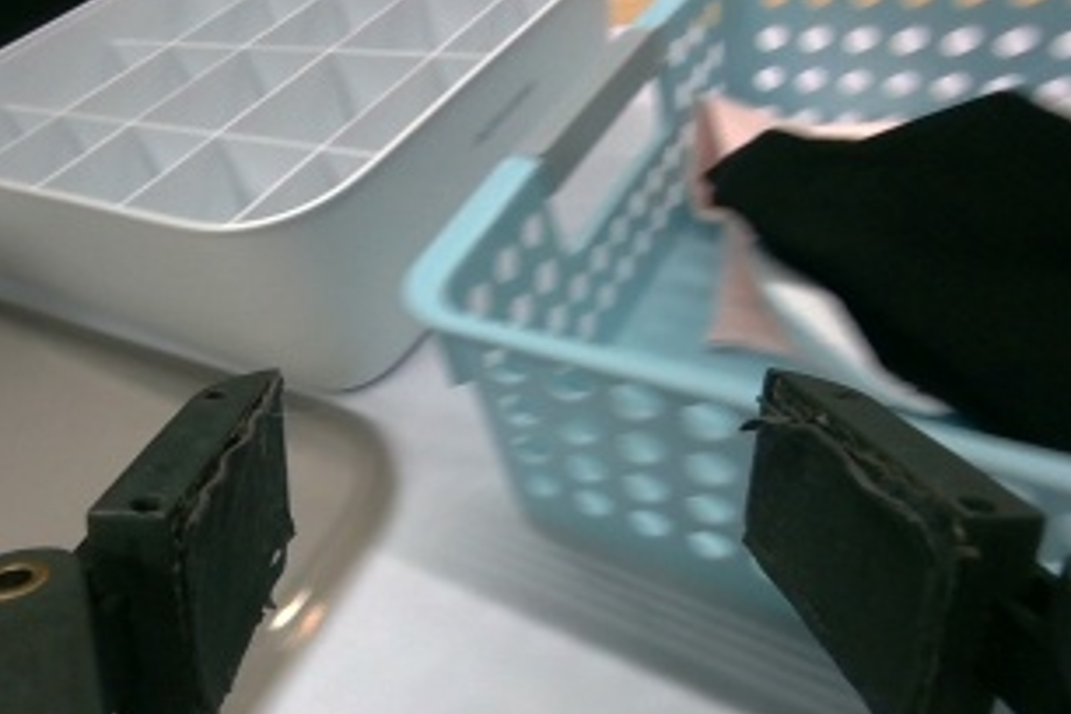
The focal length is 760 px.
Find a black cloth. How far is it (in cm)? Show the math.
Location: (999, 246)
Edges: (921, 387), (1037, 105)
Apparent size = √((1037 − 921)² + (387 − 105)²) = 305 px
Actual size ≈ 8.3 cm
Distance from the camera = focal length × actual size ÷ apparent size = 760 × 8.3 ÷ 305 = 20.7 cm
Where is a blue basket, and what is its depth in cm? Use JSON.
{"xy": [561, 302], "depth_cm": 22.1}
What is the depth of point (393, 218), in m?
0.241
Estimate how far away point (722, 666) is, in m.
0.178
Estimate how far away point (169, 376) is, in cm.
29.9
